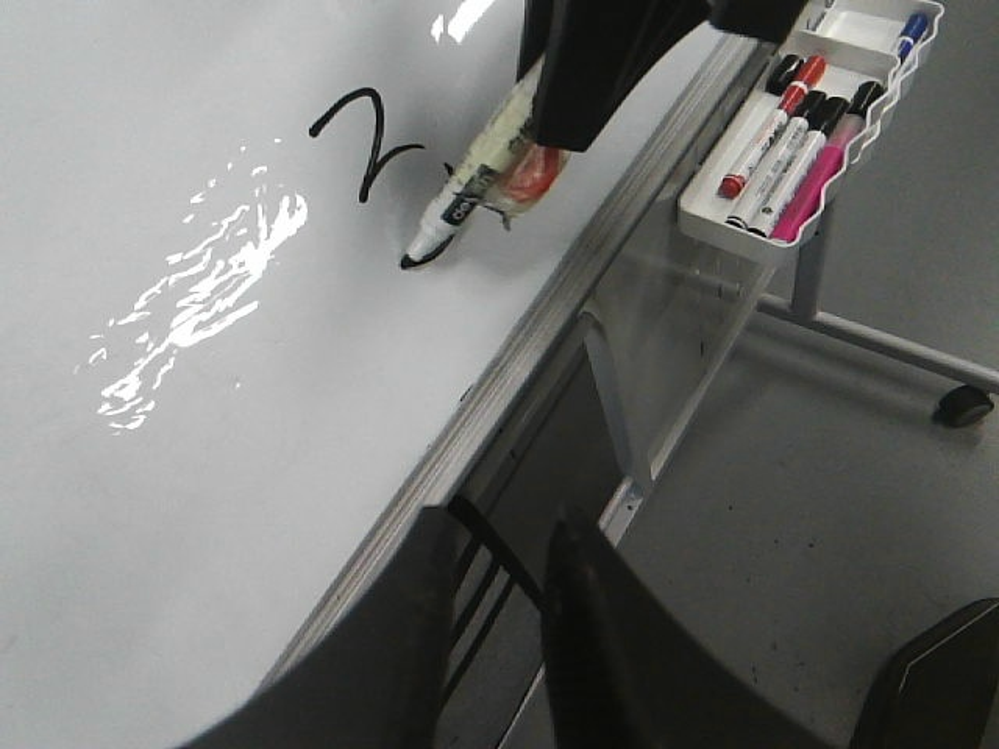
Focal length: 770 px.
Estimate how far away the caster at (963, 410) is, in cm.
104.1
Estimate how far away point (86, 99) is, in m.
0.252
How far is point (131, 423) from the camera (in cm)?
25.7
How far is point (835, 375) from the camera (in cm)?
117.7
